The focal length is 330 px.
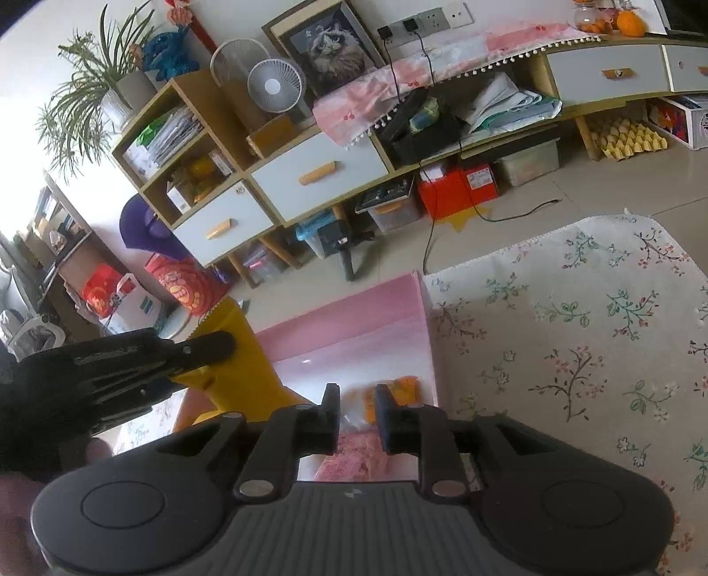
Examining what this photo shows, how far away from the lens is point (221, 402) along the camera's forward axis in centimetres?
18.2

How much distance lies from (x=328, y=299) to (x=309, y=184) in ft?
1.140

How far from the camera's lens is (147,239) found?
1.091 metres

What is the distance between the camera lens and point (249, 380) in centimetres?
18.9

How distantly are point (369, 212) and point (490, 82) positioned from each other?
562 mm

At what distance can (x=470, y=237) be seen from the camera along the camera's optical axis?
0.835 meters

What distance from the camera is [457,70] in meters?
0.642

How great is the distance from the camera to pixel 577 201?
0.712 meters

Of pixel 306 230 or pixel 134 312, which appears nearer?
pixel 306 230

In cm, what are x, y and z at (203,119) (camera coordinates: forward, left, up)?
(76.7, 44.5, 56.8)

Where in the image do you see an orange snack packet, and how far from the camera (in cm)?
[405,390], 23.1 cm

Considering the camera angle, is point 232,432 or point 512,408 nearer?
point 232,432

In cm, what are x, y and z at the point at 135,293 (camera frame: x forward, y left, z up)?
(141.3, 112.7, 10.3)

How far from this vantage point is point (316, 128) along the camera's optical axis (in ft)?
2.629

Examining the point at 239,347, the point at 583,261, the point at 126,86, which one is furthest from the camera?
the point at 126,86

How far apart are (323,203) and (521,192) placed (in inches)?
23.72

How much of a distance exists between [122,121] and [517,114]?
1.244 metres

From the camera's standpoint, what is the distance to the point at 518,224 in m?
0.775
